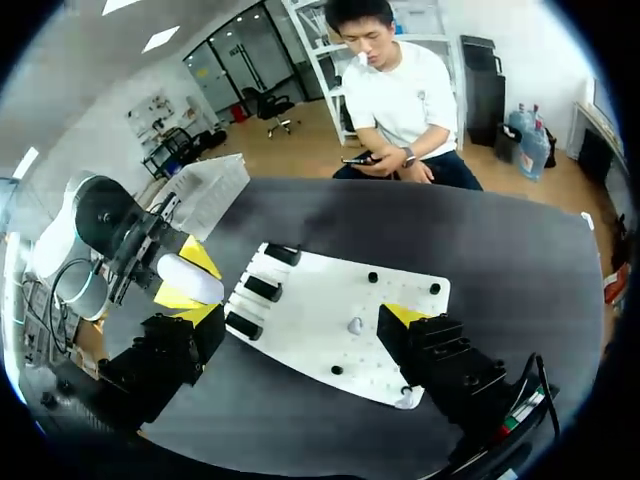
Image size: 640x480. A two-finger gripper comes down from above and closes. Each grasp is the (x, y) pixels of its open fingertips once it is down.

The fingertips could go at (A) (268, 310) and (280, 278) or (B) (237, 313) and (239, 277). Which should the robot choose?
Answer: A

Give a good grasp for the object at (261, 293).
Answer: [[261, 305], [274, 280]]

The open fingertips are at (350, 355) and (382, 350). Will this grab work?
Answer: No

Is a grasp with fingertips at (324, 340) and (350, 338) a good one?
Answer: No

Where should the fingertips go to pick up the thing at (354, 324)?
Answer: [[342, 331], [371, 329]]

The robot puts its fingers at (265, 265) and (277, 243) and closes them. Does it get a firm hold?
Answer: Yes

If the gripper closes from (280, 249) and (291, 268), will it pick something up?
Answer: No

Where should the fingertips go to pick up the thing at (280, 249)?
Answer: [[279, 270], [291, 247]]

